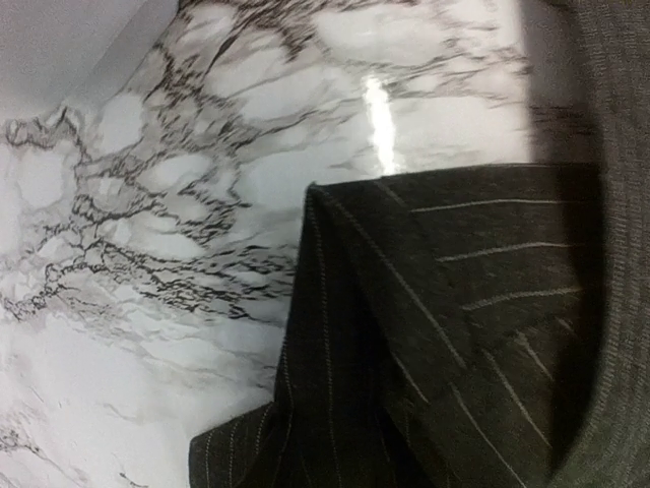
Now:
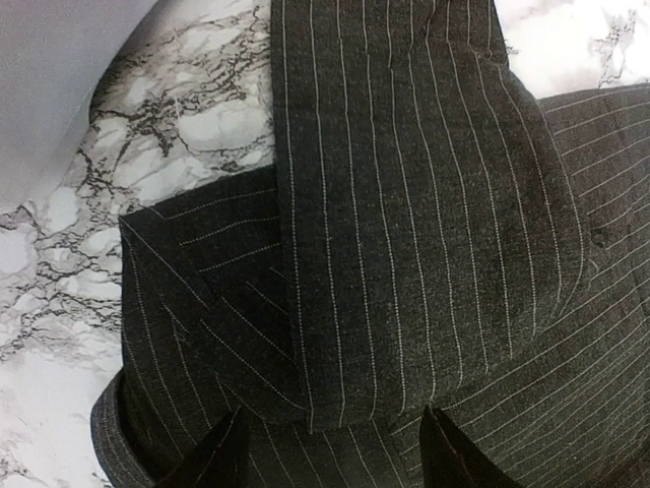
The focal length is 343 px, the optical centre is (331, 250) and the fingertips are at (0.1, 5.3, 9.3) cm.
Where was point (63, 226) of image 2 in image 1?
[119, 147]
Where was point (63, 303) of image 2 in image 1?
[105, 256]
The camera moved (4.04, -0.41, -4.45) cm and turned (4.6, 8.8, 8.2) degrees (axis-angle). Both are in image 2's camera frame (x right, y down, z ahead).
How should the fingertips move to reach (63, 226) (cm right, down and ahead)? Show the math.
Match in image 1: (119, 147)
Lens distortion: too large to triangulate
Estimated depth ≈ 13.0 cm
Right of the camera ≈ -12.9 cm
Down from the camera ≈ -1.2 cm
From the fingertips = (right, down, depth) - fingertips = (-12.9, -1.2, 13.0) - (0.1, 5.3, 9.3) = (-13.0, -6.5, 3.7) cm
Would closing now pinch that exact spot? no
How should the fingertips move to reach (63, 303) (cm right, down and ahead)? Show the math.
Match in image 1: (105, 256)
Lens distortion: too large to triangulate
Estimated depth ≈ 13.1 cm
Right of the camera ≈ -13.1 cm
Down from the camera ≈ 2.6 cm
From the fingertips = (right, down, depth) - fingertips = (-13.1, 2.6, 13.1) - (0.1, 5.3, 9.3) = (-13.2, -2.7, 3.8) cm
Would closing now pinch that exact spot? no
